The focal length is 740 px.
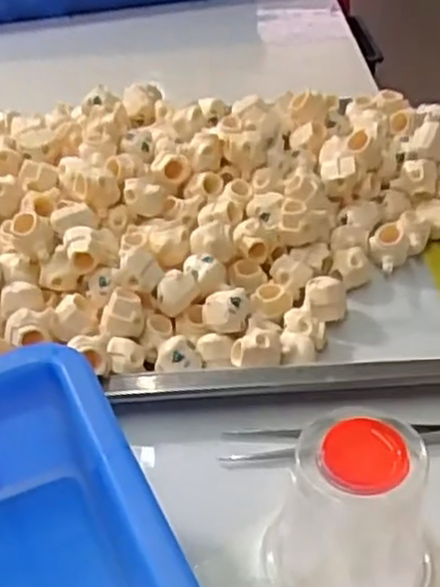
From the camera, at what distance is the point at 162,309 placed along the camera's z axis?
1.144 ft

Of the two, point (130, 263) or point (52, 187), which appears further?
point (52, 187)

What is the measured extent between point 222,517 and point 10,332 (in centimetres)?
12.5

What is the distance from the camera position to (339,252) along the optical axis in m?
0.387

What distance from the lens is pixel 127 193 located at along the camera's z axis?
1.262 feet

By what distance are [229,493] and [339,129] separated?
254 mm

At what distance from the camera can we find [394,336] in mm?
360

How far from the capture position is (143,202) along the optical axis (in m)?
0.385

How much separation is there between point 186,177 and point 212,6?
0.367 metres

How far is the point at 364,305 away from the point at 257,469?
0.117 meters

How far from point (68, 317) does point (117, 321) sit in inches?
0.90

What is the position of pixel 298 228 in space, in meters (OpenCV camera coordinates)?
(0.039, -0.031, 0.379)

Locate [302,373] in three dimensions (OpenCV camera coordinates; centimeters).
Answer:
(3.5, 3.5, 31.6)

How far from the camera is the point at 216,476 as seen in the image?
30.1 cm

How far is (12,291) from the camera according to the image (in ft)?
1.127

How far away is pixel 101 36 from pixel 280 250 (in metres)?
0.367

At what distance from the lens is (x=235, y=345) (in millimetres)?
335

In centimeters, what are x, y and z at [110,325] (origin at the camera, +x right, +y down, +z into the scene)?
(-5.0, 1.6, 33.8)

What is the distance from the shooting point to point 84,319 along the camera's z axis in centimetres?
34.0
